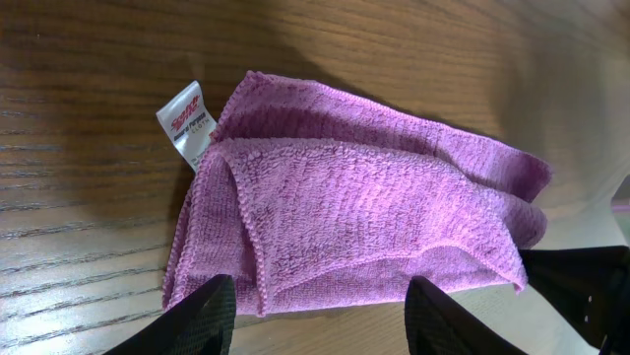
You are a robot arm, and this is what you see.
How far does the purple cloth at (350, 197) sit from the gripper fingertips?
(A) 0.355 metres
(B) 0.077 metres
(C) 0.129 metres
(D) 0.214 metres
B
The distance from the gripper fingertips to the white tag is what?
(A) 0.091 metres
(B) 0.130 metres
A
